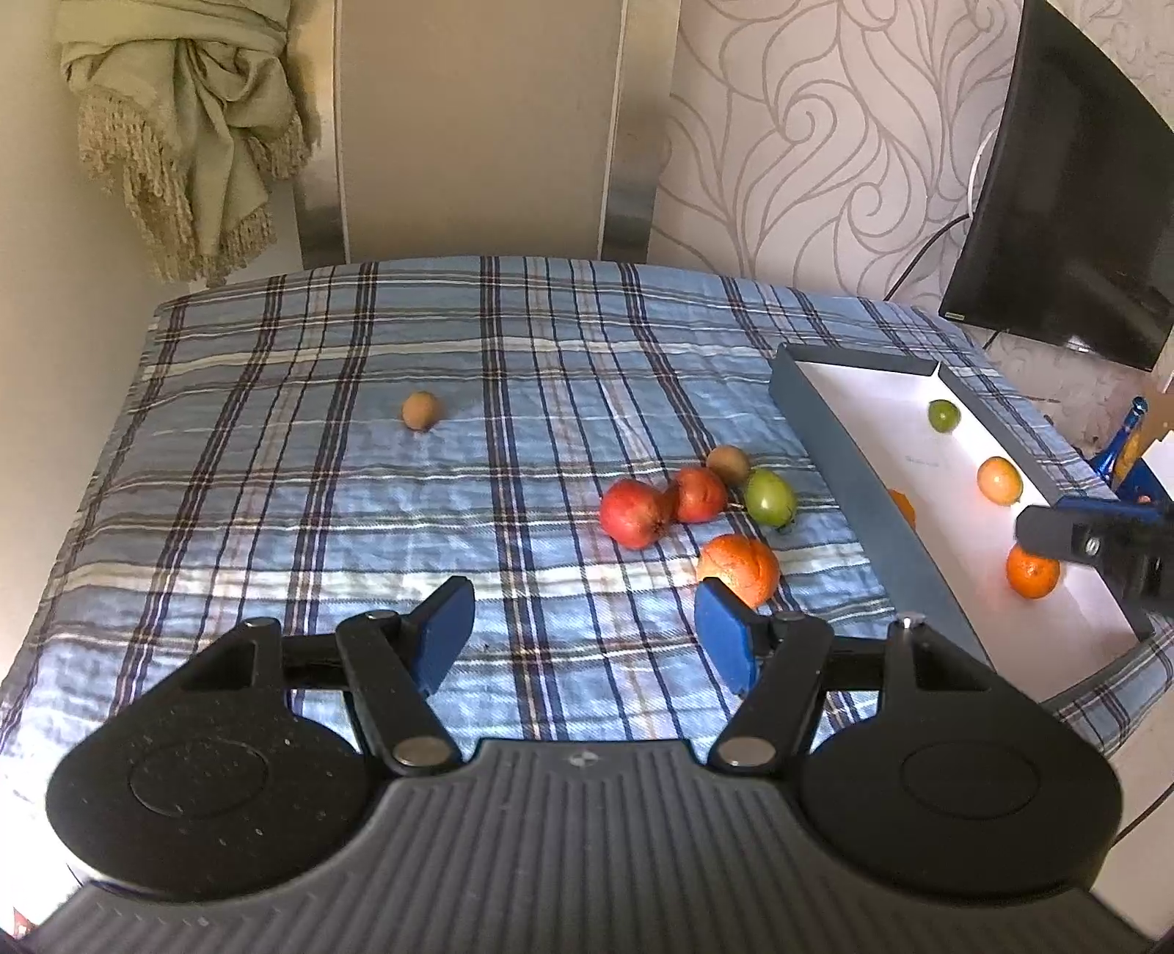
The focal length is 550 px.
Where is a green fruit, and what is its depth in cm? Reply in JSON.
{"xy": [772, 501], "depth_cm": 28.3}
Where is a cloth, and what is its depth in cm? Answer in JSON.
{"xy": [189, 114], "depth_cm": 29.3}
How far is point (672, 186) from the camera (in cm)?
58.7
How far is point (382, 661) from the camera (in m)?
0.080
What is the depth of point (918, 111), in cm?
52.0
